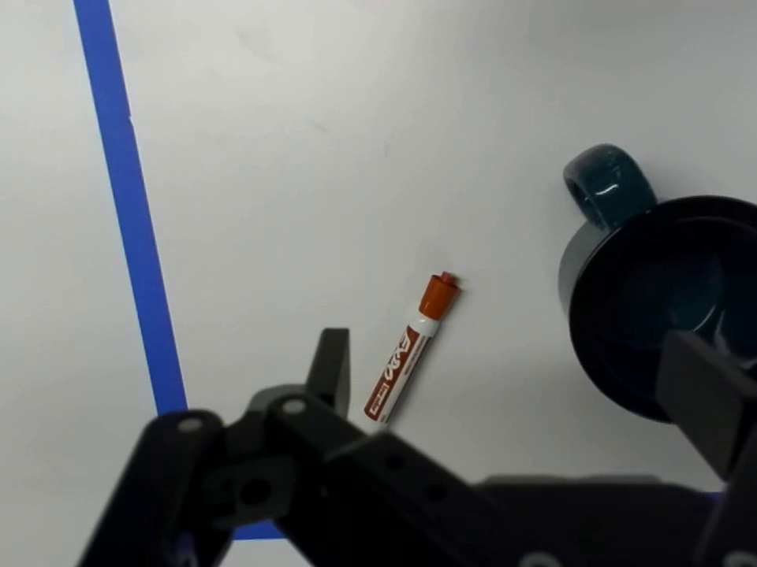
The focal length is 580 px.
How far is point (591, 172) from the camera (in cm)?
27.1
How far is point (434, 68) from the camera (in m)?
0.335
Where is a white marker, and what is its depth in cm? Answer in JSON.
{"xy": [406, 351], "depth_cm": 35.6}
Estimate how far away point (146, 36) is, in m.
0.359
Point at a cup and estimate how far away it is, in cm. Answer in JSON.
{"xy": [675, 268], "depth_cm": 31.9}
